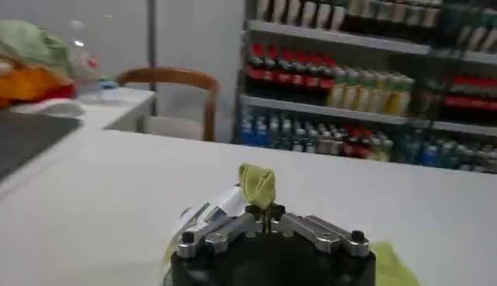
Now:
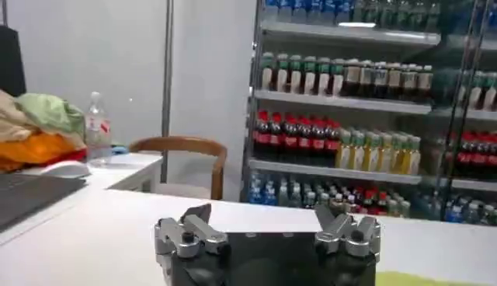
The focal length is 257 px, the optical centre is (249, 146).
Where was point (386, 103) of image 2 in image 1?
[385, 41]
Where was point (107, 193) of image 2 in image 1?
[103, 133]
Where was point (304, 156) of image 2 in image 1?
[296, 94]
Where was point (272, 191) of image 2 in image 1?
[263, 127]
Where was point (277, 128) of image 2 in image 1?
[271, 63]
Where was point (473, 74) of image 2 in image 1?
[480, 12]
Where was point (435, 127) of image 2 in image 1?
[430, 68]
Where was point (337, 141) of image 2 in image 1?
[331, 79]
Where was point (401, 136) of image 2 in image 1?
[394, 77]
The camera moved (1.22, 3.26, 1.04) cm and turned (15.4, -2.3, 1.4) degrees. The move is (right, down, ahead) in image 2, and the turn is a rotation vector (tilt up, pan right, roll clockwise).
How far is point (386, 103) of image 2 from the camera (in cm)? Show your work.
Match in image 1: (385, 41)
Lens distortion: small
Without the rotation = (385, 41) rotated by (-15.4, 2.3, -1.4) degrees = (387, 111)
Shift in y = 111 − 103 = 8 px, too small to triangulate
Depth ≈ 124.7 cm
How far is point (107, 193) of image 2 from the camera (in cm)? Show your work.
Match in image 1: (103, 133)
Lens distortion: small
Without the rotation = (103, 133) rotated by (-15.4, 2.3, -1.4) degrees = (114, 206)
Shift in y = 206 − 193 = 13 px
Pixels from centre = 206 − 146 = 60 px
Depth = (focal length × move down − pixels from centre × move ahead) / shift = (257 × 3.26 − 60 × 1.04) / 13 = (837.82 − 62.4) / 13 = 775.42 / 13 = 59.6 cm
